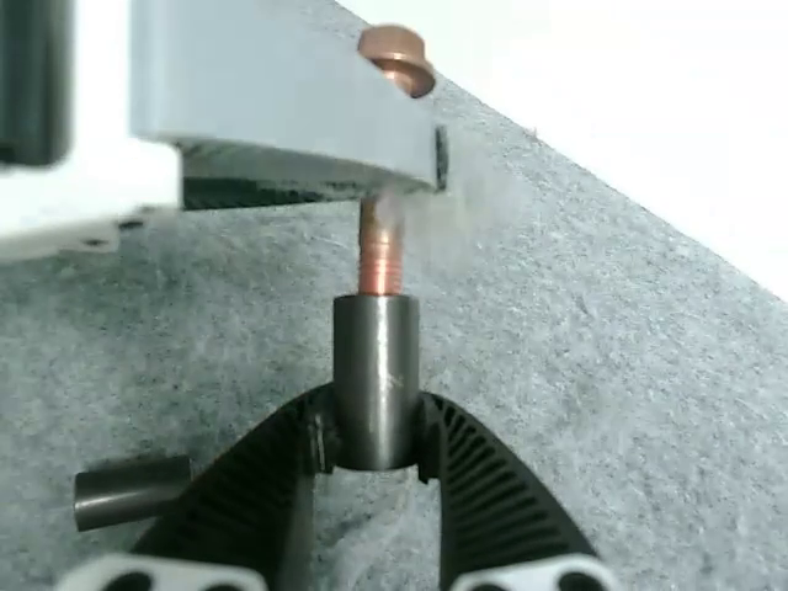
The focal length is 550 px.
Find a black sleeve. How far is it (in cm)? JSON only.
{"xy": [376, 351], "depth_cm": 11.2}
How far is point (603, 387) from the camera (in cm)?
28.5
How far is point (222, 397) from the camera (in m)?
0.22
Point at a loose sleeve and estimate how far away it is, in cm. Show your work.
Pixel: (129, 491)
Edges: (126, 460), (138, 520)
Size in pixels = sqrt((138 - 126)**2 + (520 - 460)**2) = 61 px
Real size ~ 1.9 cm
Depth = focal length * real size / size in pixels = 550 * 1.9 / 61 = 17.1 cm
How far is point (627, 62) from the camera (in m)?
0.41
